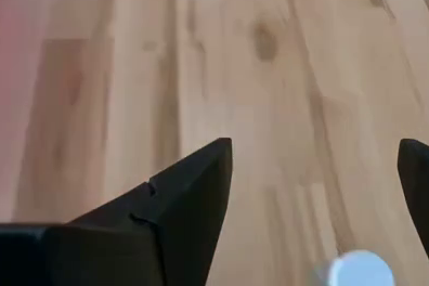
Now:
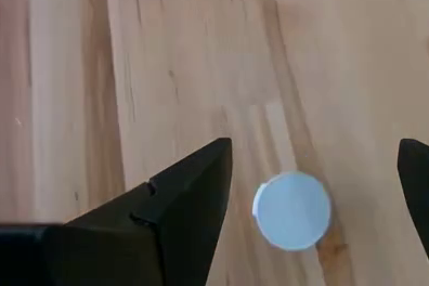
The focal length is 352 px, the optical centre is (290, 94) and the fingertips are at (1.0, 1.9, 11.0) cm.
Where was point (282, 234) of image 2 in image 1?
out of view
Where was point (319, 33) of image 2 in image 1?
[355, 126]
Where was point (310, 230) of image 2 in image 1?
out of view
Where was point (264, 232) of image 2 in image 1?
out of view
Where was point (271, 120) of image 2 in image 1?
[315, 201]
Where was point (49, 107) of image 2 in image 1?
[119, 173]
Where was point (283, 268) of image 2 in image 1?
out of view
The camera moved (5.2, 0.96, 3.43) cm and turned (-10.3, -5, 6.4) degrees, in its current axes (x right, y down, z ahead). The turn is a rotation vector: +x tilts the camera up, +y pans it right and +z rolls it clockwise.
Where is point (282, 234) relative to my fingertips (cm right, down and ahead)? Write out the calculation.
Match in image 1: out of view, so can't triangulate
Depth by eye ≈ 12.1 cm
Right of the camera = (x - centre x) * depth / focal length = (282 - 290) * 12.1 / 352 = -0.3 cm
Down from the camera = (y - centre y) * depth / focal length = (234 - 94) * 12.1 / 352 = 4.8 cm
From the fingertips = (right, down, depth) - fingertips = (-0.3, 4.8, 12.1) - (1.0, 1.9, 11.0) = (-1.3, 2.9, 1.1) cm
Between the fingers? no
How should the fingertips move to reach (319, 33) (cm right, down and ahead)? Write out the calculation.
Match in image 1: (355, 126)
Lens distortion: small
With the camera's turn undone = (355, 126) rotated by (10.3, 5, -6.4) degrees = (387, 53)
Shift in x = 387 - 319 = 68 px
Pixels from centre = 387 - 290 = 97 px
Depth = (focal length * move right - pixels from centre * move ahead) / shift = (352 * 5.2 - 97 * 3.43) / 68 = (1830.4 - 332.71) / 68 = 1497.69 / 68 = 22.0 cm
Right of the camera = (x - centre x) * depth / focal length = (319 - 290) * 22.0 / 352 = 1.8 cm
Down from the camera = (y - centre y) * depth / focal length = (33 - 94) * 22.0 / 352 = -3.8 cm
From the fingertips = (right, down, depth) - fingertips = (1.8, -3.8, 22.0) - (1.0, 1.9, 11.0) = (0.8, -5.7, 11.0) cm
Between the fingers? no
